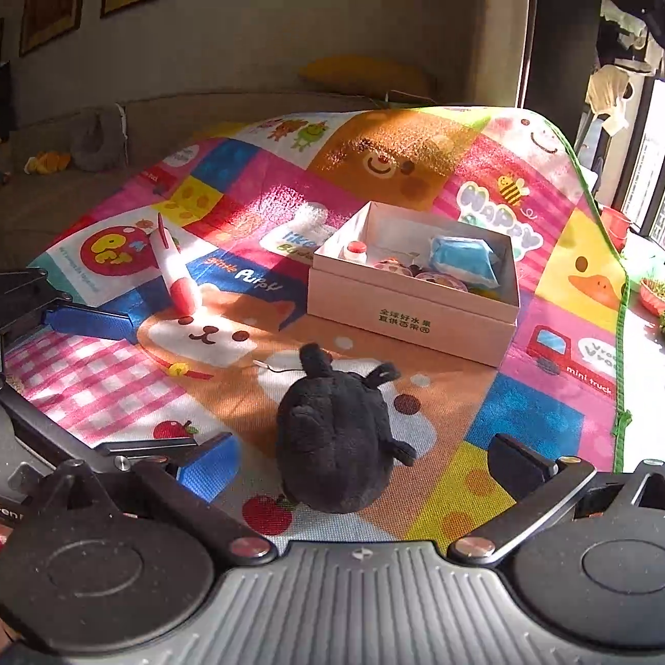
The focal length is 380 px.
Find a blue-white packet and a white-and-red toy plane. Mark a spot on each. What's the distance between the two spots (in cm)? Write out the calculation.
Blue-white packet: pixel (464, 259), depth: about 39.0 cm
White-and-red toy plane: pixel (175, 269), depth: about 36.7 cm
Offset across the image: about 30.7 cm
Depth offset = 39.0 - 36.7 = 2.3 cm
Total distance = sqrt(offset across the image^2 + depth offset^2) = sqrt(30.7^2 + 2.3^2) = 30.8 cm
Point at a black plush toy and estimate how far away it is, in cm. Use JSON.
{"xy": [336, 435], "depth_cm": 18.4}
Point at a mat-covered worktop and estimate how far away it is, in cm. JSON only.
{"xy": [101, 404], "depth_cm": 24.8}
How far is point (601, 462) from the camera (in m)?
0.274
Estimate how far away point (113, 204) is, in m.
0.517
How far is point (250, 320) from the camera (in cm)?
37.3
